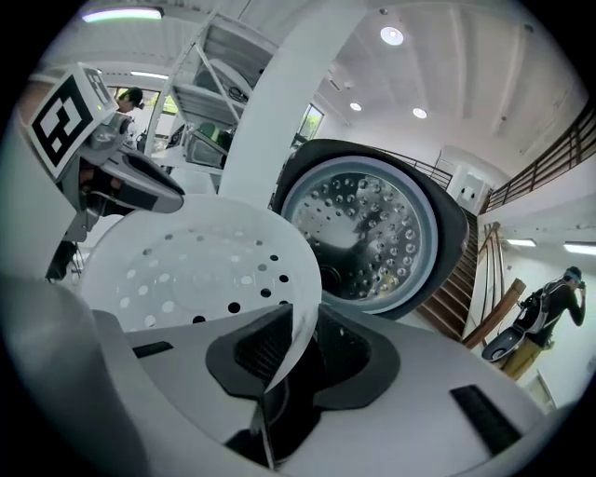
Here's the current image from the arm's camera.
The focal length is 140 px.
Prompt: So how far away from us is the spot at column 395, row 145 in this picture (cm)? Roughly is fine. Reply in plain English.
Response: From the lens, the spot at column 395, row 145 is about 434 centimetres away.

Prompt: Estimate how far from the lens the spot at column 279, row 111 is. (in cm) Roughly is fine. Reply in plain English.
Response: The range from the camera to the spot at column 279, row 111 is 53 centimetres.

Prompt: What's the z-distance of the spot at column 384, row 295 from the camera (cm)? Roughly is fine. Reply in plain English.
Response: Measured from the camera, the spot at column 384, row 295 is 18 centimetres away.

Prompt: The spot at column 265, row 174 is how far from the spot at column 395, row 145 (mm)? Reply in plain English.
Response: The direct distance between the spot at column 395, row 145 and the spot at column 265, row 174 works out to 6142 millimetres.

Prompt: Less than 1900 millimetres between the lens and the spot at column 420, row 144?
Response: nope

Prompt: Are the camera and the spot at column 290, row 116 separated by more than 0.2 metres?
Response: yep

